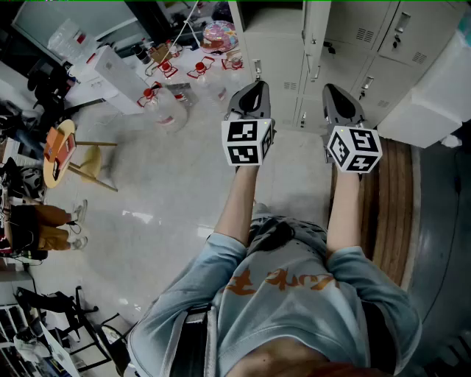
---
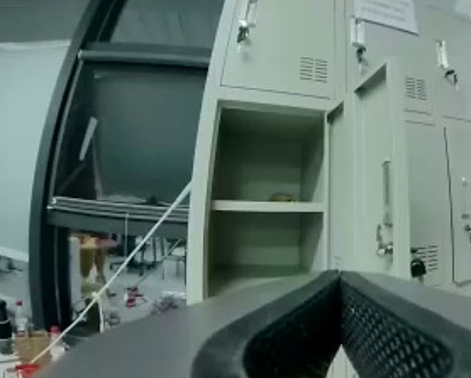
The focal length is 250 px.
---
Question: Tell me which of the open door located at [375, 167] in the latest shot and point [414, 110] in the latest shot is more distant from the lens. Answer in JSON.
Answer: {"value": "point [414, 110] in the latest shot"}

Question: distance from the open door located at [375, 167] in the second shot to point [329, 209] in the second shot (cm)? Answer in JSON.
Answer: {"value_cm": 19.8}

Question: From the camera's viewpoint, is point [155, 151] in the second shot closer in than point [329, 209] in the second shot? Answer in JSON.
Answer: {"value": false}

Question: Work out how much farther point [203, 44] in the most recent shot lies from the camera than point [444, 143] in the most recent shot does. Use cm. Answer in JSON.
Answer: {"value_cm": 97.3}

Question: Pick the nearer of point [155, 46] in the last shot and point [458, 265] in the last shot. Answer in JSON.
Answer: {"value": "point [458, 265] in the last shot"}

